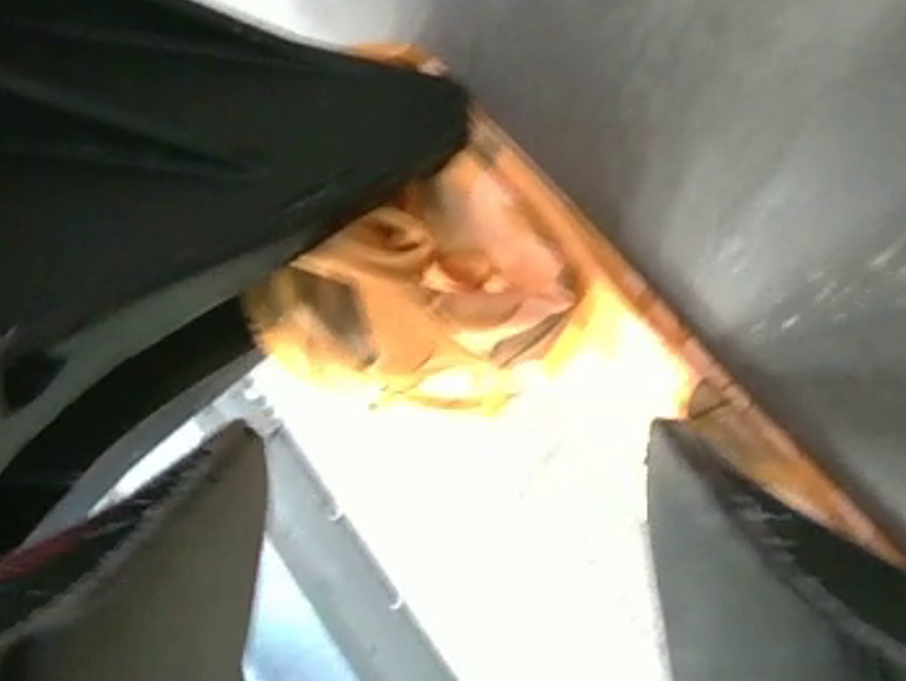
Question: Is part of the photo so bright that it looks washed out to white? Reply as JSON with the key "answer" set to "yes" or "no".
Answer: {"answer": "yes"}

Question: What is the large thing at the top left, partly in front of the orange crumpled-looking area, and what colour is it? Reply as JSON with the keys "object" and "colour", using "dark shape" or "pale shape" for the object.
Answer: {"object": "dark shape", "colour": "black"}

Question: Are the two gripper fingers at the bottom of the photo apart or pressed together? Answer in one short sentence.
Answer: The two gripper fingers are apart.

Question: Where is the spot at <433, 280> left-right relative to the gripper fingers, and how far? Reply in plain English.
Answer: Maybe 0.3 centimeters to the left.

